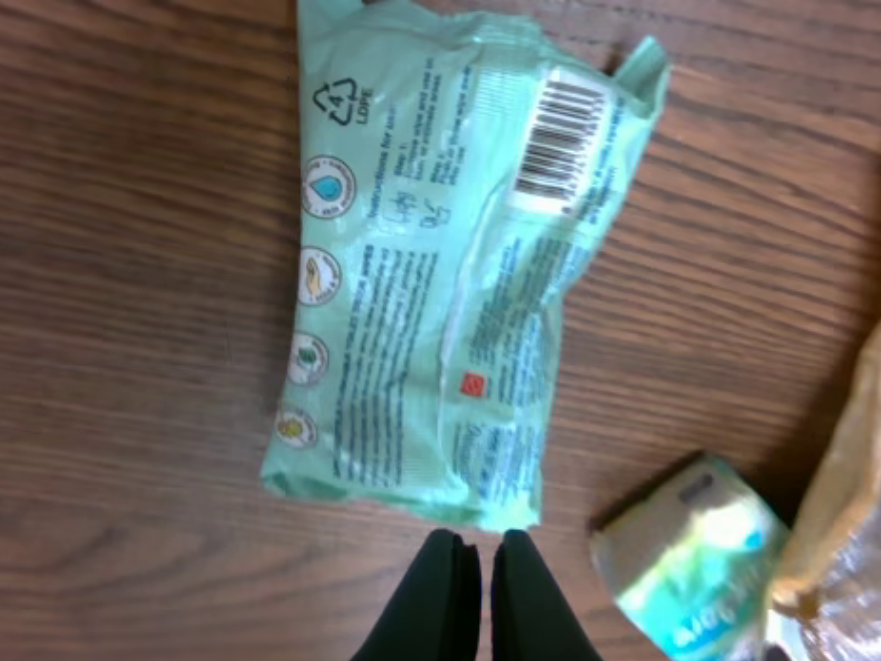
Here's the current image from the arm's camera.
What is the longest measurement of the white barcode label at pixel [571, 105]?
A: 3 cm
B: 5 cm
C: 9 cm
A
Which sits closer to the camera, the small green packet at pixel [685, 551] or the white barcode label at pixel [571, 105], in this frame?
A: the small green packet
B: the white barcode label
B
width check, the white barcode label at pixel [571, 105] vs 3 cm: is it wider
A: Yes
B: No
B
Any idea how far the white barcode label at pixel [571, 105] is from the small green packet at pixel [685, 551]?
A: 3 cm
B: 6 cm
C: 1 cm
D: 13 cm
D
